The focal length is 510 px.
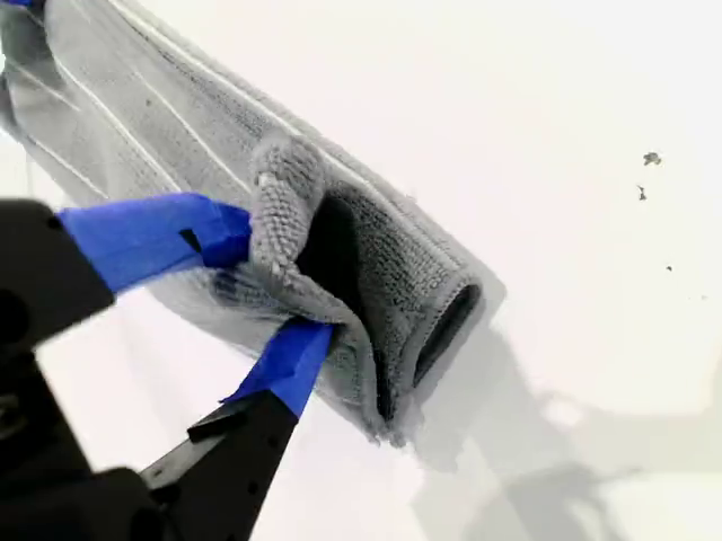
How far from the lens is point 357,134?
17.9 cm

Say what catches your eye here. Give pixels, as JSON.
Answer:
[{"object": "towel", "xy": [389, 264]}]

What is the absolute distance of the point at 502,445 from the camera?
0.539 ft

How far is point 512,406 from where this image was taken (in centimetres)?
16.1

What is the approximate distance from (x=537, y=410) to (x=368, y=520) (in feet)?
0.279

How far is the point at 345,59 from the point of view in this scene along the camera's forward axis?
18.0 cm

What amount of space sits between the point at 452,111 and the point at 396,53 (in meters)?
0.029

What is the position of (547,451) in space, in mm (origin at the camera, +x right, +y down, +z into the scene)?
(56, 55, 156)

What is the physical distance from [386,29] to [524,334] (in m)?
0.109

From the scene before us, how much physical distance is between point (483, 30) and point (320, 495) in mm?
183

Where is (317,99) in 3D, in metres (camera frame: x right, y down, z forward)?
(-0.018, -0.063, 0.189)

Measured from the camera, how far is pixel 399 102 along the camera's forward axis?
0.170 m

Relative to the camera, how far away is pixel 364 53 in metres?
0.176

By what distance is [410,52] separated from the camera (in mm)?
166

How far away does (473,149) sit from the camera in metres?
0.158

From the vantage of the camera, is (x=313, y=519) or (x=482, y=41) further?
(x=313, y=519)
